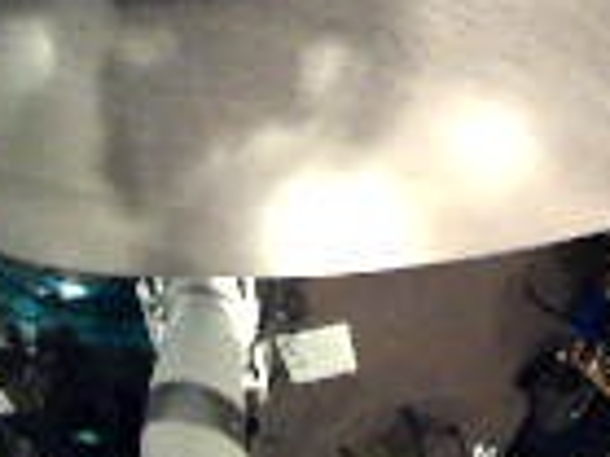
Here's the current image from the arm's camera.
| farther target (the spot at pixel (309, 85), the spot at pixel (528, 424)) | The spot at pixel (528, 424). |
| which nearer the spot at pixel (370, 19) or the spot at pixel (498, 450) | The spot at pixel (370, 19). |
| d(the spot at pixel (498, 450), the spot at pixel (458, 441)) | 0.81 m. |
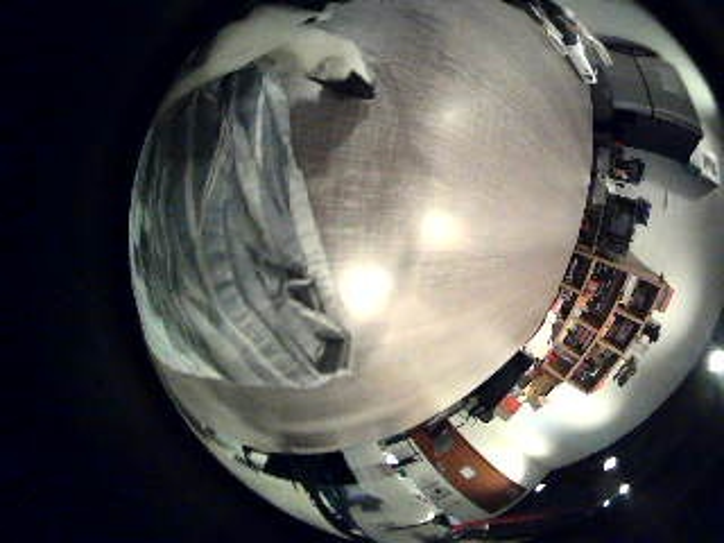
| farther target (the spot at pixel (403, 367), the spot at pixel (315, 177)) | The spot at pixel (403, 367). |
| which nearer the spot at pixel (449, 345) or the spot at pixel (403, 263) | The spot at pixel (403, 263). |
| d(the spot at pixel (449, 345), the spot at pixel (403, 367)) | 0.05 m. |
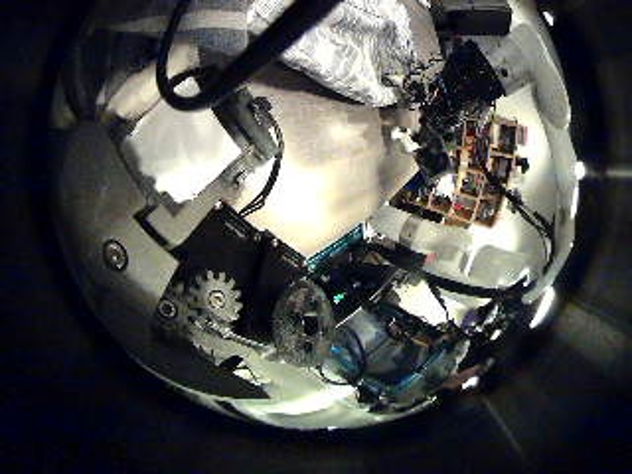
| farther target (the spot at pixel (350, 226), the spot at pixel (425, 44)) | The spot at pixel (425, 44). |
| which nearer the spot at pixel (283, 196) or the spot at pixel (390, 50) | The spot at pixel (283, 196). |
| d(the spot at pixel (285, 194), the spot at pixel (334, 247)) | 0.32 m. |
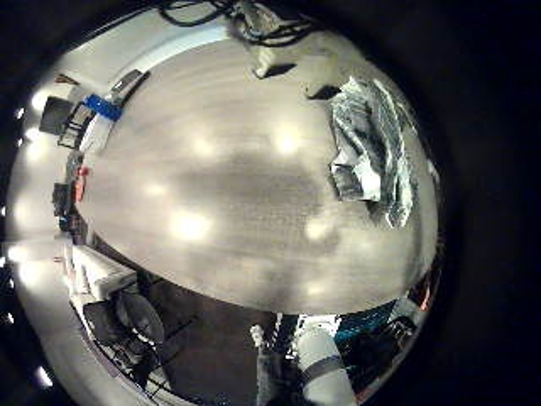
| farther target (the spot at pixel (259, 134), the spot at pixel (120, 279)) | The spot at pixel (120, 279). |
| d(the spot at pixel (120, 279), the spot at pixel (249, 334)) | 1.41 m. |
